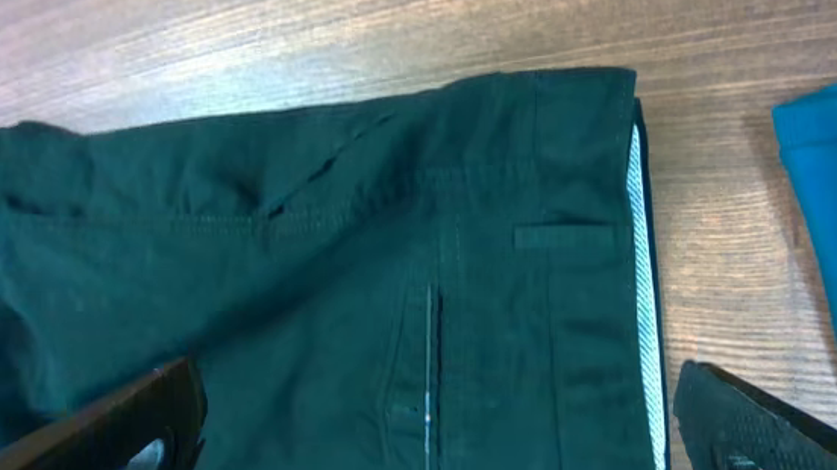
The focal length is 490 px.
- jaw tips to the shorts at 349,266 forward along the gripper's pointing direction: 159 millimetres
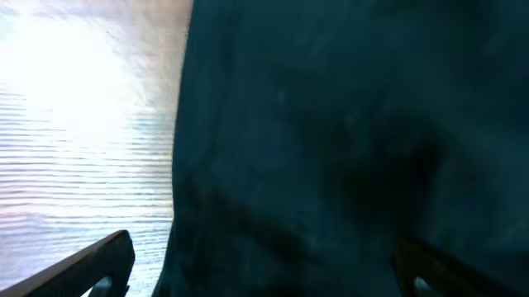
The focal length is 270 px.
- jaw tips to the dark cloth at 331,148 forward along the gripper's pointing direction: 64 millimetres
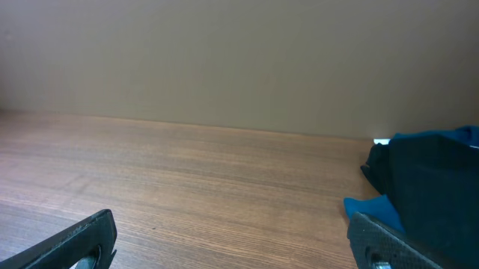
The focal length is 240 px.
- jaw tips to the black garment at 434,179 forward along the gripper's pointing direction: 233 millimetres
